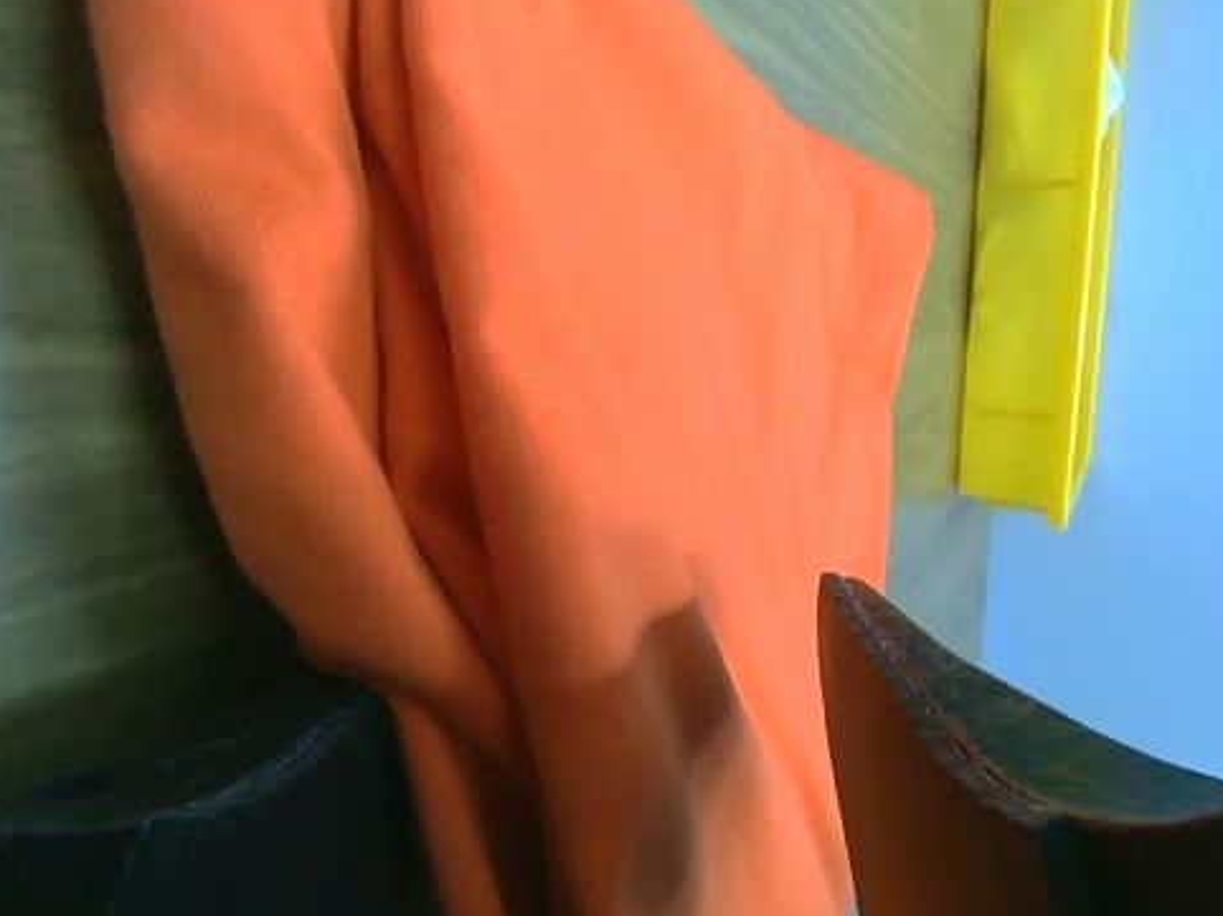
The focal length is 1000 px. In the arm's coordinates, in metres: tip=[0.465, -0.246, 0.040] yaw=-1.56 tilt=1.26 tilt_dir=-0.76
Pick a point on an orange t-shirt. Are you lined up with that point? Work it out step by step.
Orange t-shirt: pixel (607, 247)
Going straight down, the gripper lands at: (650, 596)
Gap right in the image ≈ 0.006 m, after correcting for the viewing angle (in raw pixels, the point is left of the landing spot)
Gap up in the image ≈ 0.052 m
Image right, in the arm's axes = (cos(yaw), sin(yaw)) = (cos(-1.56), sin(-1.56)) = (0.011, -1.000)
Image up, in the arm's axes = (-sin(yaw), cos(yaw)) = (1.000, 0.011)
Move = gap right × image right + gap up × image up = 0.006 × (0.011, -1.000) + 0.052 × (1.000, 0.011) = (0.052, -0.005) m
Target = tip + move = (0.465, -0.246) + (0.052, -0.005) = (0.517, -0.251) m
Length of the move = √(0.052² + (-0.005)²) = 0.052 m
Lined up (within 0.02 m)? 0.052 ≥ 0.02, so no
